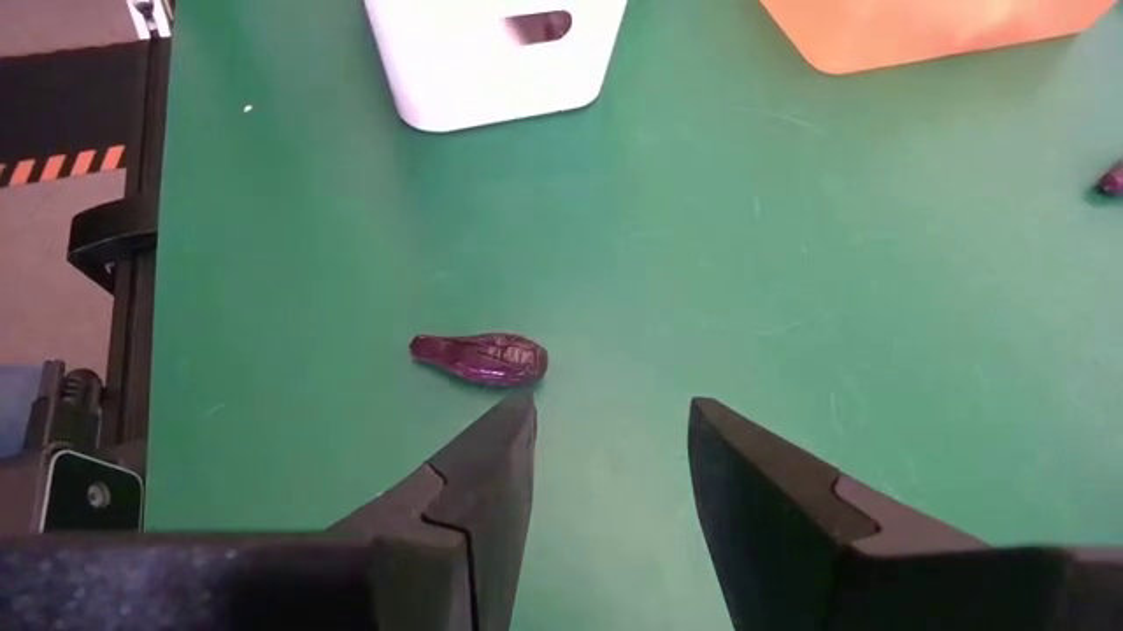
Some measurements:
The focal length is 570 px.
Input: Give your best guess for how wide the small eggplant at column 497, row 360 is. A rough figure will do.
Output: about 2 centimeters
Input: How far does the camera sit from the small eggplant at column 497, row 360? A rough figure will do.
Output: about 24 centimeters
Input: Guess the length of the small eggplant at column 497, row 360. A rough figure will do.
Output: about 6 centimeters
